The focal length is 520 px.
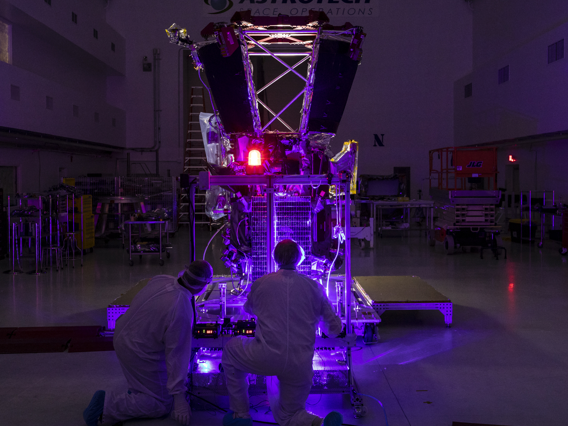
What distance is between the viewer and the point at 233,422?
3.66m

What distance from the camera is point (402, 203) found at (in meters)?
14.0

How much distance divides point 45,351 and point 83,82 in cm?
1327

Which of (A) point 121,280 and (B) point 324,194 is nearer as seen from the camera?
(B) point 324,194

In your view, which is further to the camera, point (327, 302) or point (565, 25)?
point (565, 25)

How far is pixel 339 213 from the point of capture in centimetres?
532

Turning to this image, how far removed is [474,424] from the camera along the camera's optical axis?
3.53m

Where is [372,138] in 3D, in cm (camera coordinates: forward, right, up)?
(1884, 323, 272)

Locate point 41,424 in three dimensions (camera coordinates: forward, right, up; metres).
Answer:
(3.75, -1.69, -1.47)

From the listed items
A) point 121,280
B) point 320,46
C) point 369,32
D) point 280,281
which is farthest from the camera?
point 369,32

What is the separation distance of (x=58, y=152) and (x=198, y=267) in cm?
1325

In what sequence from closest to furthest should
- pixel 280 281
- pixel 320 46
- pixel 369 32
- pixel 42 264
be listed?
pixel 280 281 → pixel 320 46 → pixel 42 264 → pixel 369 32

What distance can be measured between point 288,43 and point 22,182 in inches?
421

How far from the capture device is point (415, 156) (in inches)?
743

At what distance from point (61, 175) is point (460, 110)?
1322cm

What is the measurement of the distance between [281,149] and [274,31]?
1136mm

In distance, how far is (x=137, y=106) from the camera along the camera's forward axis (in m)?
18.6

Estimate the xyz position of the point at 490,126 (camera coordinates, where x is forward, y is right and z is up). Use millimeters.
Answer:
(15628, 6266, 2636)

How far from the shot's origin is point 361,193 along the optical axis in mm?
15193

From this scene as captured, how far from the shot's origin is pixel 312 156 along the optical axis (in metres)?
5.20

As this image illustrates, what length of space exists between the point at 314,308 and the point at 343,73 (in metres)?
2.34

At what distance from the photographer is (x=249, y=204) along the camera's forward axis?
17.6ft

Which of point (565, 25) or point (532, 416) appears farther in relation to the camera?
point (565, 25)
